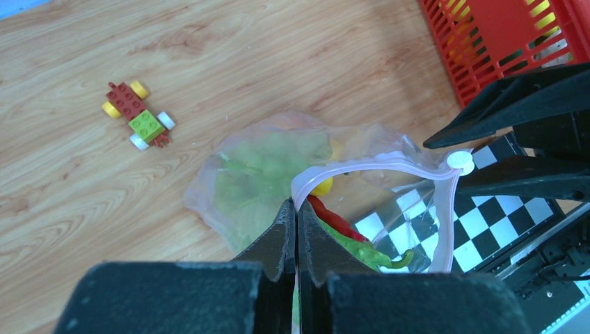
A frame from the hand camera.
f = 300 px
Input: Could you work out the distance between the toy-brick car at [138, 115] and the spot at pixel [68, 77]?
1. 3 centimetres
2. 14 centimetres
3. 31 centimetres
4. 6 centimetres
Output: 2
Input: Depth of the toy-brick car at [138, 115] from the viewer?
1. 21 centimetres
2. 43 centimetres
Output: 2
Input: Which of the two, the spot at pixel [496, 296] or the spot at pixel [316, 73], is further from the camera?
1. the spot at pixel [316, 73]
2. the spot at pixel [496, 296]
Output: 1
Input: From where this photo was taken, how far away is the spot at pixel [68, 77]?
1. 25 centimetres
2. 157 centimetres
3. 46 centimetres
4. 85 centimetres
Output: 3
Input: What depth would a depth sensor at the camera report for the spot at pixel [520, 39]?
1. 24 centimetres
2. 36 centimetres
Output: 2
Input: What depth does the camera see the spot at pixel [253, 81] at?
1. 12 centimetres
2. 24 centimetres
3. 49 centimetres
4. 97 centimetres
Output: 3
